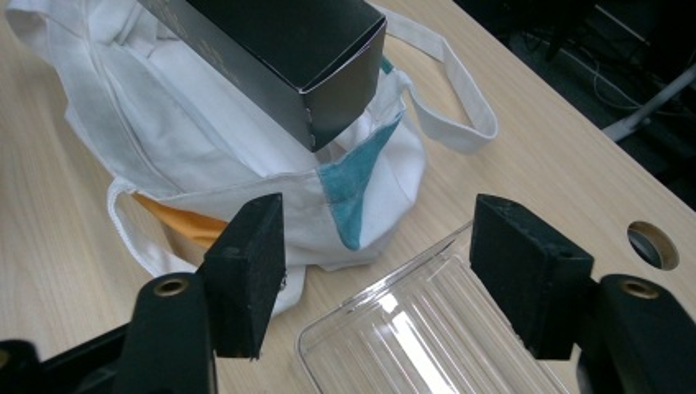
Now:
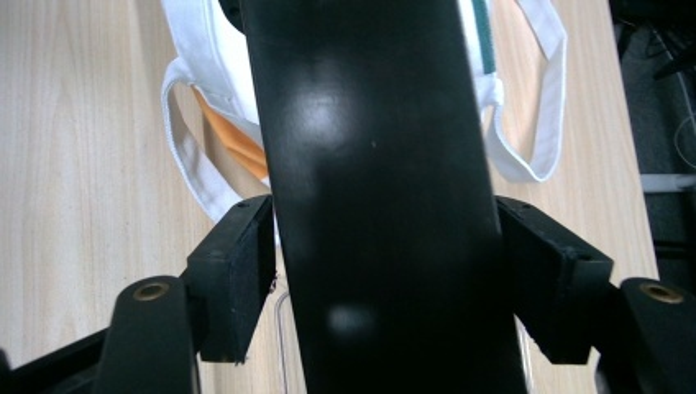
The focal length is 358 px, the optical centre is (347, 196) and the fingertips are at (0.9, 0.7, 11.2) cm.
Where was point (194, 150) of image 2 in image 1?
[161, 254]
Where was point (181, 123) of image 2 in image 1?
[141, 236]
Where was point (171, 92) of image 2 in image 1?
[117, 205]
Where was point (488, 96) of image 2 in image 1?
[398, 85]
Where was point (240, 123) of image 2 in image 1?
[191, 200]
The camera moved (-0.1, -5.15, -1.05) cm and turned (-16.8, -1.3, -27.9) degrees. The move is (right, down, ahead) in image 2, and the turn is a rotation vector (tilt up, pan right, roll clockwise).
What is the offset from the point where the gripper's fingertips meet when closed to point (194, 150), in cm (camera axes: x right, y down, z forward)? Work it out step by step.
In image 1: (161, 254)
Lens distortion: small
With the camera's turn undone = (161, 254) rotated by (16.8, 1.3, 27.9) degrees = (185, 58)
Disparity in y = 58 - 150 = -92 px
Pixels from centre = 58 - 196 = -138 px
Depth = (focal length * move down - pixels from centre * move ahead) / disparity = (358 * (-5.15) - (-138) * (-1.05)) / (-92) = (-1843.7 - 144.9) / (-92) = -1988.6 / (-92) = 21.6 cm
Right of the camera = (x - centre x) * depth / focal length = (194 - 347) * 21.6 / 358 = -9.2 cm
Down from the camera = (y - centre y) * depth / focal length = (150 - 196) * 21.6 / 358 = -2.8 cm
From the fingertips = (right, down, depth) - fingertips = (-9.2, -2.8, 21.6) - (0.9, 0.7, 11.2) = (-10.1, -3.5, 10.4) cm
Between the fingers? no
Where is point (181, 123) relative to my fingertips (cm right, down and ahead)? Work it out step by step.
In image 1: (141, 236)
Lens distortion: small
With the camera's turn undone = (141, 236) rotated by (16.8, 1.3, 27.9) degrees = (172, 30)
Disparity in y = 30 - 123 = -93 px
Pixels from centre = 30 - 196 = -166 px
Depth = (focal length * move down - pixels from centre * move ahead) / disparity = (358 * (-5.15) - (-166) * (-1.05)) / (-93) = (-1843.7 - 174.3) / (-93) = -2018 / (-93) = 21.7 cm
Right of the camera = (x - centre x) * depth / focal length = (181 - 347) * 21.7 / 358 = -10.1 cm
Down from the camera = (y - centre y) * depth / focal length = (123 - 196) * 21.7 / 358 = -4.4 cm
From the fingertips = (right, down, depth) - fingertips = (-10.1, -4.4, 21.7) - (0.9, 0.7, 11.2) = (-11.0, -5.1, 10.5) cm
Between the fingers? no
